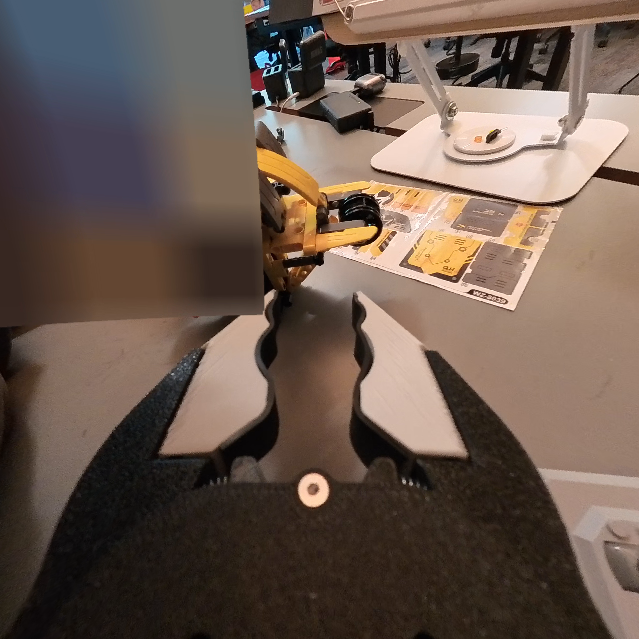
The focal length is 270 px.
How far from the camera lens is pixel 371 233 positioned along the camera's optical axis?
167 mm

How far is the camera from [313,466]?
15.9cm

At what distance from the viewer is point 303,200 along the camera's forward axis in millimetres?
197

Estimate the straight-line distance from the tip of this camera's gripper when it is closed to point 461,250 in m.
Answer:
0.153

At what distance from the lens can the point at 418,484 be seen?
65 mm

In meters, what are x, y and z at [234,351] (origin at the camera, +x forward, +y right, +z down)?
(0.092, -0.029, 0.011)

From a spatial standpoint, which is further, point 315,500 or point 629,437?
point 629,437

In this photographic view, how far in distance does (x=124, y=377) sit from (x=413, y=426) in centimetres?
25.7

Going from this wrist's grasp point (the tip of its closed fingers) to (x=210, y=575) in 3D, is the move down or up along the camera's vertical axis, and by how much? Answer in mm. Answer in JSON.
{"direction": "down", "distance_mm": 54}

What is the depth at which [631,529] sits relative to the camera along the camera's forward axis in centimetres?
9.2

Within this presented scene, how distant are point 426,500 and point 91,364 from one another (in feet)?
1.019

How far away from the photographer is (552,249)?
0.693ft

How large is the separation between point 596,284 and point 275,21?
444mm

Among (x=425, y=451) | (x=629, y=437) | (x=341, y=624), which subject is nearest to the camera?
(x=341, y=624)

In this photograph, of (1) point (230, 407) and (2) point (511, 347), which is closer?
(1) point (230, 407)

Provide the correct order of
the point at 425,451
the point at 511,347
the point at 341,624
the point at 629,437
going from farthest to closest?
the point at 511,347, the point at 629,437, the point at 425,451, the point at 341,624

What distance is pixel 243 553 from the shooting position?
0.044 metres

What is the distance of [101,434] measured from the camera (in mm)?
205

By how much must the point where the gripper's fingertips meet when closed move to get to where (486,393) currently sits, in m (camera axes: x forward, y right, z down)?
(0.009, 0.101, 0.059)

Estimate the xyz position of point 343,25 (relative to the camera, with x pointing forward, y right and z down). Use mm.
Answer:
(267, 24, -292)

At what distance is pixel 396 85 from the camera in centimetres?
52.2

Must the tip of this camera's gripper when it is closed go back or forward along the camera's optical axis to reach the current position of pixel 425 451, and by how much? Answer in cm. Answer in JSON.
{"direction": "back", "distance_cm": 9.0}

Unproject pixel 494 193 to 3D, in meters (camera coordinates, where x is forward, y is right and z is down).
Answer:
(0.262, 0.171, -0.123)

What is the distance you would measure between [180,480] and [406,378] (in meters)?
0.063

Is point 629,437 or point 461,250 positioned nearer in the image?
point 629,437

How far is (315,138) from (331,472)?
0.497 metres

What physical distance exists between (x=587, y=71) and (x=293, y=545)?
35.4 cm
